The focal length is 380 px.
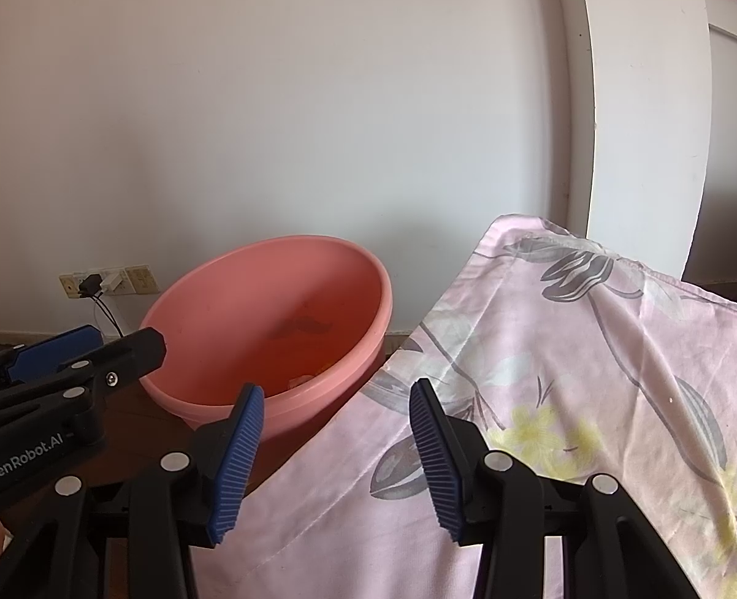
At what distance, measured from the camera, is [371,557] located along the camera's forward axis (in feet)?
0.524

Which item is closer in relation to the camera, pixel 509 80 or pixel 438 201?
pixel 509 80

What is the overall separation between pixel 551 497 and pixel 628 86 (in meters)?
0.625

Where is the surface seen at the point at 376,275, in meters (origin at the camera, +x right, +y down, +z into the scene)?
(0.006, -0.020, 0.313)

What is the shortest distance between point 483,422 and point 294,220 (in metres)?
0.628

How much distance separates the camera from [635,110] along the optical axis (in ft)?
1.417

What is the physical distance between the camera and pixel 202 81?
22.69 inches

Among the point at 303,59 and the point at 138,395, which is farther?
the point at 138,395

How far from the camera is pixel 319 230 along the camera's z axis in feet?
2.503

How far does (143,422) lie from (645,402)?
1105mm

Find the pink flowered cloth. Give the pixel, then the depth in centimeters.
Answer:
(610,379), 22.6 centimeters

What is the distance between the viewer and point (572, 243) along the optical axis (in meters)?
0.338

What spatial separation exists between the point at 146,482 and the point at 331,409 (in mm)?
180

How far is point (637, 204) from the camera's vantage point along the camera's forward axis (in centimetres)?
52.6

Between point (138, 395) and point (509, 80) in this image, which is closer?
point (509, 80)

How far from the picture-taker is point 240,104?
60.7 cm

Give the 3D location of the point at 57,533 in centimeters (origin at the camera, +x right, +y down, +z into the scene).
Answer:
(-5.8, 4.6, 4.3)

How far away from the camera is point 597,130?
469mm
